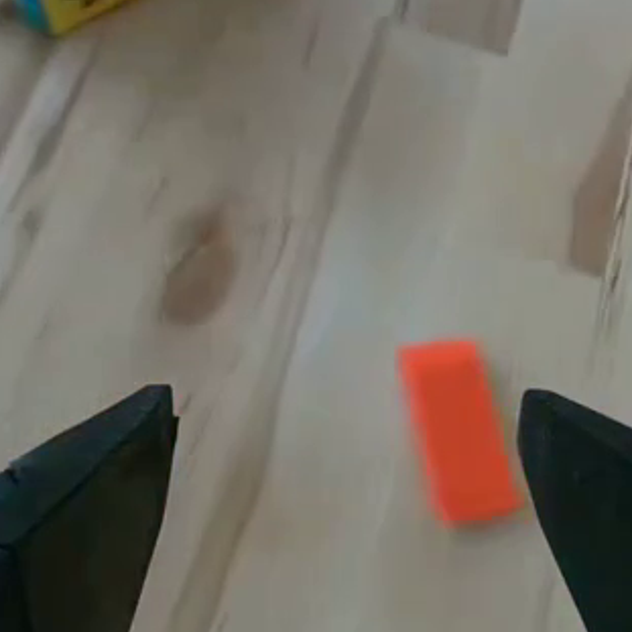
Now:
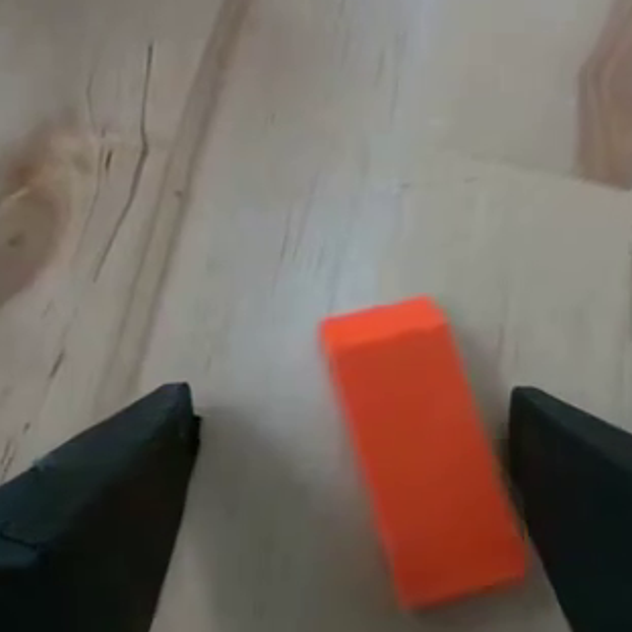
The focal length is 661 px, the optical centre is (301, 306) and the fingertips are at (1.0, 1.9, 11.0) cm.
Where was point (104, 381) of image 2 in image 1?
[261, 380]
